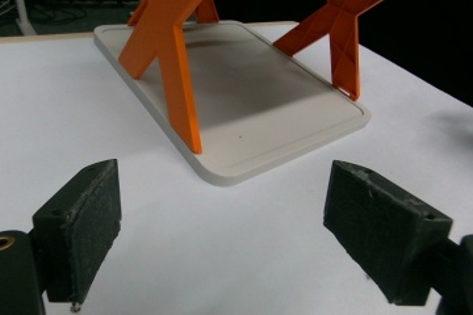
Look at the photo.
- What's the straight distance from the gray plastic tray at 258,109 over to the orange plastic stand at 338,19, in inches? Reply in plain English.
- A string stretched from the gray plastic tray at 258,109 to the orange plastic stand at 338,19 would measure 6.2 inches.
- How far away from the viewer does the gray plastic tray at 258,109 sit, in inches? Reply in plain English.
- In this image, the depth of the gray plastic tray at 258,109 is roughly 11.4 inches.
